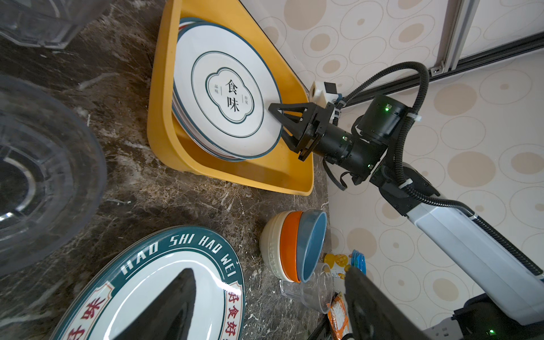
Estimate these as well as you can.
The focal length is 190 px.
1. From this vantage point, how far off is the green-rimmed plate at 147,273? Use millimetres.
Close to 193 millimetres.
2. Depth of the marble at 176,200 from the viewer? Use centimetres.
24.0 centimetres.
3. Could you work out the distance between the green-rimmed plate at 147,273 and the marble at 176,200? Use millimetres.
About 79 millimetres, straight-line.
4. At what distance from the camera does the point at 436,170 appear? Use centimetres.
63.2 centimetres from the camera.
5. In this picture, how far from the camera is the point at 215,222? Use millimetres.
285 millimetres from the camera.
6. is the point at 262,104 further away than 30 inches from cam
No.
